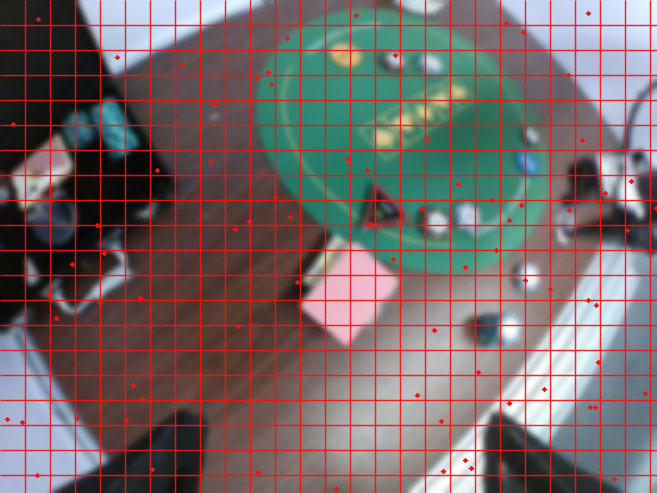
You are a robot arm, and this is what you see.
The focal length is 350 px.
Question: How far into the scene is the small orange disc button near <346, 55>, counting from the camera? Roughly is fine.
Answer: about 470 millimeters

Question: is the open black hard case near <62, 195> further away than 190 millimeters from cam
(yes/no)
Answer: yes

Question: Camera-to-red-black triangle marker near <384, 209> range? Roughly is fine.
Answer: about 413 millimeters

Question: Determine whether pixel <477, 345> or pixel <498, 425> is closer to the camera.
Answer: pixel <498, 425>

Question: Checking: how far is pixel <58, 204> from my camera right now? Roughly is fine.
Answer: about 322 millimeters

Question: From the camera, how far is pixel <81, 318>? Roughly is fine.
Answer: about 323 millimeters

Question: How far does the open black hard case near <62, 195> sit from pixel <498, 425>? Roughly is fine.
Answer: about 473 millimeters

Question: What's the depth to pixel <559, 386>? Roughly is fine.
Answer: about 419 millimeters

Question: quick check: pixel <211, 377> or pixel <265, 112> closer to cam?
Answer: pixel <211, 377>

